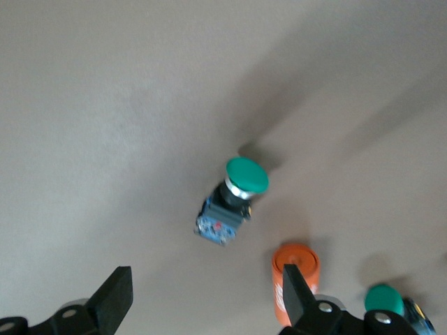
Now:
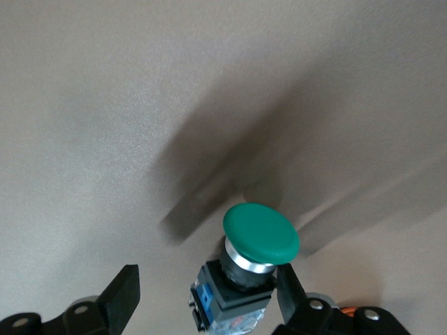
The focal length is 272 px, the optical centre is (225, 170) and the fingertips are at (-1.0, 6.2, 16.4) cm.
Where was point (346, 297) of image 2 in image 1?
[287, 236]
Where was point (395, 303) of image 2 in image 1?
[318, 240]
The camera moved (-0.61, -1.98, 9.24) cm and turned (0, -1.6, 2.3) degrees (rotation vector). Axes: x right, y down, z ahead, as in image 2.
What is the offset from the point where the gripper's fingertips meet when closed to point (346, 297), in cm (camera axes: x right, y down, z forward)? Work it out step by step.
Same point in image 1: (287, 236)
Lens distortion: small
With the camera's turn undone = (287, 236) rotated by (0, 1.6, -2.3) degrees = (298, 234)
Parallax in y = 234 - 297 = -63 px
Pixels from centre = 234 - 170 = 64 px
Depth = (focal length * move down - pixels from centre * move ahead) / parallax = (272 * (-1.98) - 64 * 9.24) / (-63) = (-538.56 - 591.36) / (-63) = -1129.92 / (-63) = 17.9 cm
Right of the camera ≈ 8.1 cm
Down from the camera ≈ 8.5 cm
Offset = (right, down, depth) - fingertips = (8.1, 8.5, 17.9) - (-1.0, 6.2, 16.4) = (9.1, 2.3, 1.5) cm
Between the fingers? no
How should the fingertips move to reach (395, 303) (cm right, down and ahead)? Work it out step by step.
Same point in image 1: (318, 240)
Lens distortion: small
With the camera's turn undone = (318, 240) rotated by (0, 1.6, -2.3) degrees = (329, 237)
Parallax in x = 329 - 395 = -66 px
Pixels from centre = 329 - 225 = 104 px
Depth = (focal length * move right - pixels from centre * move ahead) / parallax = (272 * (-0.61) - 104 * 9.24) / (-66) = (-165.92 - 960.96) / (-66) = -1126.88 / (-66) = 17.1 cm
Right of the camera ≈ 10.8 cm
Down from the camera ≈ 8.5 cm
Offset = (right, down, depth) - fingertips = (10.8, 8.5, 17.1) - (-1.0, 6.2, 16.4) = (11.8, 2.3, 0.7) cm
Between the fingers? no
